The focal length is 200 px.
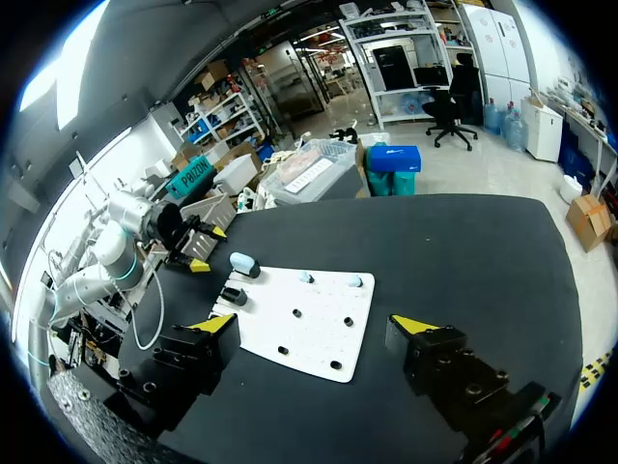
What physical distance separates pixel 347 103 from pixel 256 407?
5.055m

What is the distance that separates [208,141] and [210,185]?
318.5 cm

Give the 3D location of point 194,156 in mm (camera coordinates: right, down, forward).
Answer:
(-2140, -1561, 2986)

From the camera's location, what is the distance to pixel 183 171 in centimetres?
124.3

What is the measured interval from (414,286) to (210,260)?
0.497m

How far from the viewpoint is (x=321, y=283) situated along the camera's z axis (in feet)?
1.030

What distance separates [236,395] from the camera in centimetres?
23.4

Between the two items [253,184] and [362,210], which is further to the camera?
[253,184]

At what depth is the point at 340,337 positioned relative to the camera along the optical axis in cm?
24.4

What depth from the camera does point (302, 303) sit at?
30.4 cm

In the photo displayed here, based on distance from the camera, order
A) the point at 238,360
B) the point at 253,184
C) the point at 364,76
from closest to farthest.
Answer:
1. the point at 238,360
2. the point at 253,184
3. the point at 364,76

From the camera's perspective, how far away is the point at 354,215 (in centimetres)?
40.2

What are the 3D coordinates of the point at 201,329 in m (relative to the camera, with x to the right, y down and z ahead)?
(-0.050, 0.039, 0.075)

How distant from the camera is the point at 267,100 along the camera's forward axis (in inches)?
115.24

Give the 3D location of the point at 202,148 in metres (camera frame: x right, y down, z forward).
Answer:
(-2.177, -1.851, 3.263)

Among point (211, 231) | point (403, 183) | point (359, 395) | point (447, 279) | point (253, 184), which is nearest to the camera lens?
point (359, 395)

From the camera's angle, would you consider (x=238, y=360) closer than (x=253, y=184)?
Yes

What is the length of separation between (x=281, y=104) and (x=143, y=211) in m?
4.008

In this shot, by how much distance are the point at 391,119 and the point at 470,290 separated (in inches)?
118.21

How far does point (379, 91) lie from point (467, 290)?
3022mm

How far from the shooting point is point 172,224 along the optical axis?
1.126 feet

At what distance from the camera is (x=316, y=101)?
14.135ft

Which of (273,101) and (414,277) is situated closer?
(414,277)
